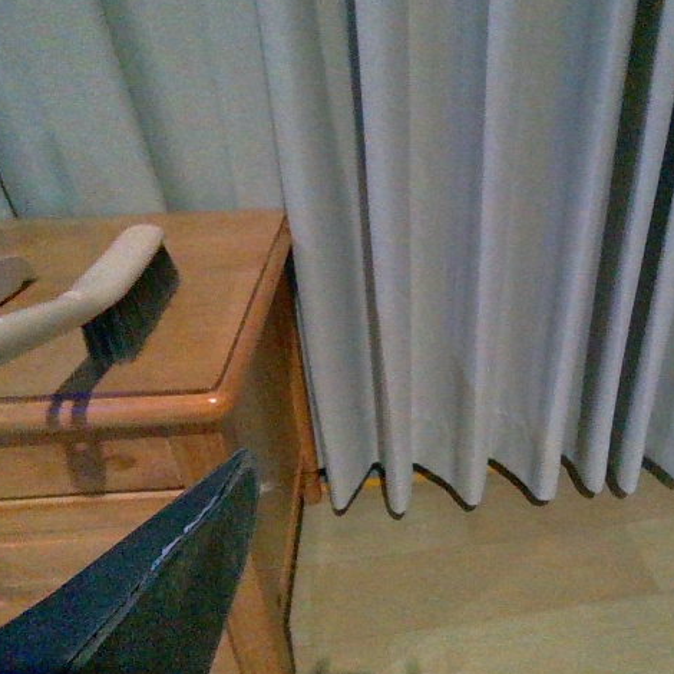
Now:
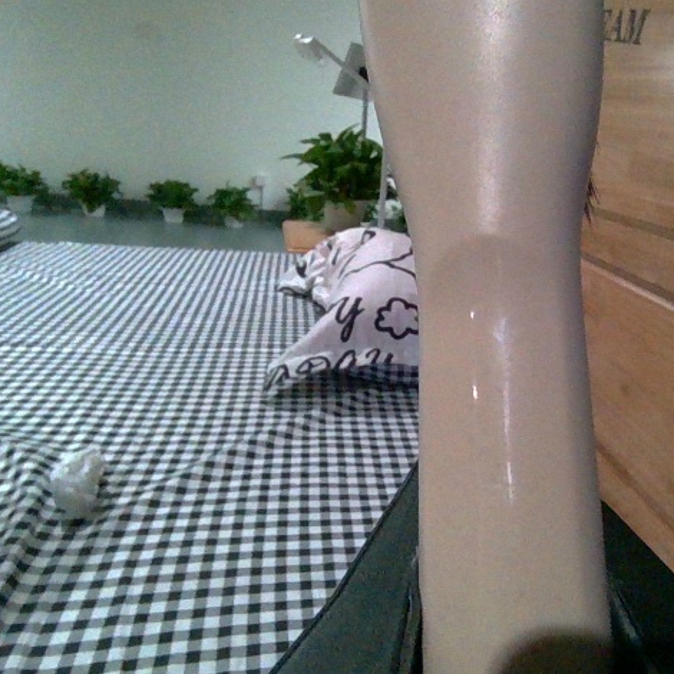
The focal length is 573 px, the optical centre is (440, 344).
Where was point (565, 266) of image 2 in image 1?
moved
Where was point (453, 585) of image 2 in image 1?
moved
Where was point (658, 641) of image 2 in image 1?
on the gripper
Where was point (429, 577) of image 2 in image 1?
moved
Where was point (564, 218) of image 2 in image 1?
moved
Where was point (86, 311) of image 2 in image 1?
out of view
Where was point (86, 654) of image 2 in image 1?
out of view
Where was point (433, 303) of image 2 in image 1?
moved
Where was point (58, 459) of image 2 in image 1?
out of view
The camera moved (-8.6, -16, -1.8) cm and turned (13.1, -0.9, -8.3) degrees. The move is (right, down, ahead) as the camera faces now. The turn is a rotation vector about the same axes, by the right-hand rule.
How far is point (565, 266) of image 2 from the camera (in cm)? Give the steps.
Match in image 1: it moved, so can't triangulate
Estimated depth ≈ 7.6 cm
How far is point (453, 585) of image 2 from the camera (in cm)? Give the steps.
Match in image 1: it moved, so can't triangulate
Estimated depth ≈ 6.6 cm
